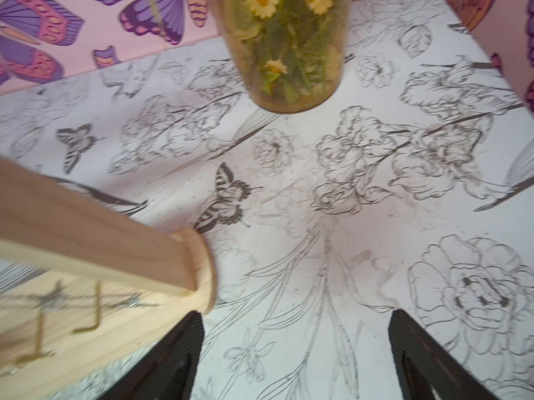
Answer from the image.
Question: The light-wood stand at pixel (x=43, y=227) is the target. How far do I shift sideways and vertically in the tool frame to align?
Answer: Left: 0.118 meters and up: 0.029 meters.

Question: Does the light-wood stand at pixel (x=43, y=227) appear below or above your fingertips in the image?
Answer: Above.

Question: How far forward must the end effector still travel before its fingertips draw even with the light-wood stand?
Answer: 0.024 meters.

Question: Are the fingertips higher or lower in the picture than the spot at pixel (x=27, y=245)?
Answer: Lower.

